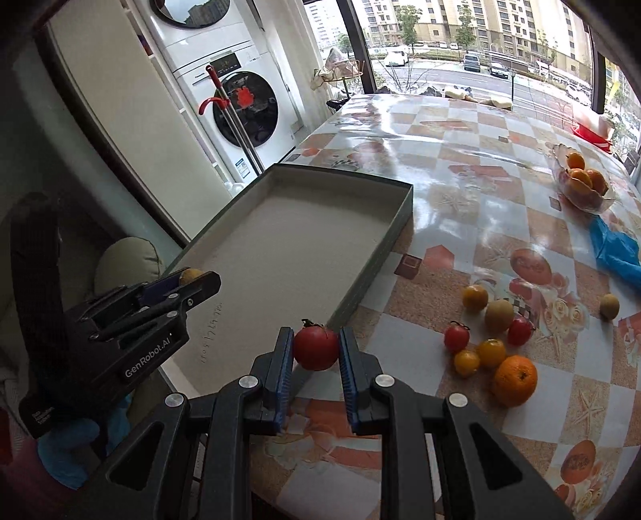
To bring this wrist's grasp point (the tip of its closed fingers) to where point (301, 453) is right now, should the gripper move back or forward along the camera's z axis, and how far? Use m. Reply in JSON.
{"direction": "forward", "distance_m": 0.019}

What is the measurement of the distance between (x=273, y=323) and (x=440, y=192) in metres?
0.241

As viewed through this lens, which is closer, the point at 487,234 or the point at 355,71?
the point at 487,234

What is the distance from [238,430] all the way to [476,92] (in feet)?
9.088

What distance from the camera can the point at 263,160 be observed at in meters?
1.396

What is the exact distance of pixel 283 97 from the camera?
1496 millimetres

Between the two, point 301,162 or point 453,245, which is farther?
point 301,162

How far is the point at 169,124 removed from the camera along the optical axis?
0.601 meters

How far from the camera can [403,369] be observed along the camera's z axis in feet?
0.550

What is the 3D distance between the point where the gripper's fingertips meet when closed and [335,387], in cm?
6.9

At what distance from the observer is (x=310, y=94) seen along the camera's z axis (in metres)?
1.375

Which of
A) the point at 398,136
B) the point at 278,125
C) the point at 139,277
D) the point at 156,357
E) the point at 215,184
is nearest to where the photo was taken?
the point at 156,357

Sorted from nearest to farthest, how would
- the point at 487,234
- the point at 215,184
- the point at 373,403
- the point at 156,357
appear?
the point at 373,403 → the point at 156,357 → the point at 487,234 → the point at 215,184

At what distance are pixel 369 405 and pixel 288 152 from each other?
5.653 ft

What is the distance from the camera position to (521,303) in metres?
0.158

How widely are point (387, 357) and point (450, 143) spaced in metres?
0.346

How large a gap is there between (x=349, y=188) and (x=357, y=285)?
151 mm

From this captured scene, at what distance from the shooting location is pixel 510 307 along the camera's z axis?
0.144 metres

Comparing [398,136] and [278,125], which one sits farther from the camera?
[278,125]

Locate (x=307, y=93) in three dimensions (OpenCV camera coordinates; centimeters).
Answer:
(-4.7, -125.4, 137.9)

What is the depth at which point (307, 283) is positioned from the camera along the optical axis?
0.774 ft

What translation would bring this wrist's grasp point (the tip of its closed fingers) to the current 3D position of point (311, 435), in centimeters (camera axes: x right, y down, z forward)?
(-0.3, 8.4, 2.7)

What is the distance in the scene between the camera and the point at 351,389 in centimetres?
7.5

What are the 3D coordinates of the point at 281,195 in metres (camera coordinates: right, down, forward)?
(-0.045, -0.109, 0.331)

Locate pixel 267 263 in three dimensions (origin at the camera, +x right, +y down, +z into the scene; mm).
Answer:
(-51, -11, 265)

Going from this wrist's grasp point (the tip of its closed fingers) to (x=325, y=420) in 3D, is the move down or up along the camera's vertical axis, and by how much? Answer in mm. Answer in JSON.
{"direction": "down", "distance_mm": 73}

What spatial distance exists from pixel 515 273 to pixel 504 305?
58 millimetres
